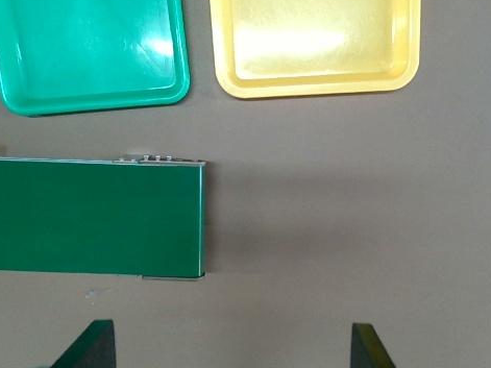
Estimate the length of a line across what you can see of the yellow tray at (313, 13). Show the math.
Physical size: about 26.7 cm
Opposite edges: (211, 16), (420, 16)
Apparent size = 420 - 211 = 209 px
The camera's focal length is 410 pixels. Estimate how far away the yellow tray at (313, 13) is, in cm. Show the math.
Distance = focal length * physical size / apparent size = 410 * 26.7 / 209 = 52.4 cm
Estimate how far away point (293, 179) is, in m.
0.573
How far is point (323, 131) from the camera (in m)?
0.560
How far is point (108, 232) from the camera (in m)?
0.520
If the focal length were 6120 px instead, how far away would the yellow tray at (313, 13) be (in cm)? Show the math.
Distance = focal length * physical size / apparent size = 6120 * 26.7 / 209 = 781.8 cm
